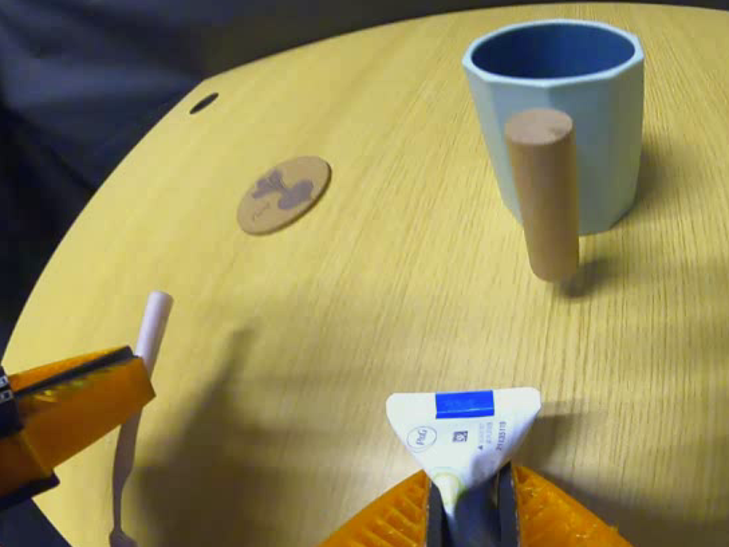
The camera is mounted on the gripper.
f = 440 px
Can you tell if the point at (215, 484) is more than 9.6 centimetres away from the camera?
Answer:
yep
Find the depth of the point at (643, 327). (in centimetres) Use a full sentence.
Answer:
Relative to the camera, the point at (643, 327) sits at a depth of 15.8 centimetres.
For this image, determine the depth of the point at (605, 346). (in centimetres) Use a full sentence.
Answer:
The point at (605, 346) sits 16.2 centimetres from the camera.
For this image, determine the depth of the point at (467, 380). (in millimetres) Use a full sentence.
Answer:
Looking through the camera, the point at (467, 380) is about 184 millimetres away.
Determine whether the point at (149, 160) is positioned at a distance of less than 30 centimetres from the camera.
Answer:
nope
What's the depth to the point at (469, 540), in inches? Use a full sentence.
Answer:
The camera is separated from the point at (469, 540) by 3.9 inches.
